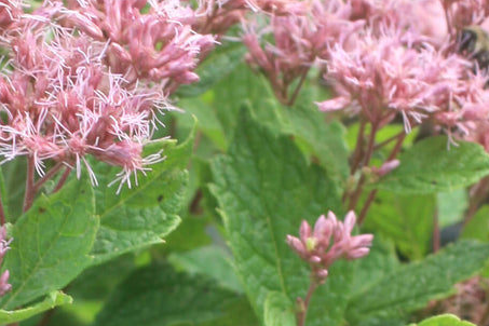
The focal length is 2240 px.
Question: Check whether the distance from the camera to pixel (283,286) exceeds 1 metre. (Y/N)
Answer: N

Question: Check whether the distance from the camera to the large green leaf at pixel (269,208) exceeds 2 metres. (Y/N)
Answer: N

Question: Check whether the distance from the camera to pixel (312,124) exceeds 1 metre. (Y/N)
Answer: N

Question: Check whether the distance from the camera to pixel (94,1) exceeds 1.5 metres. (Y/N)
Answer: N

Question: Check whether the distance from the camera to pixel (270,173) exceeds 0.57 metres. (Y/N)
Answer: Y

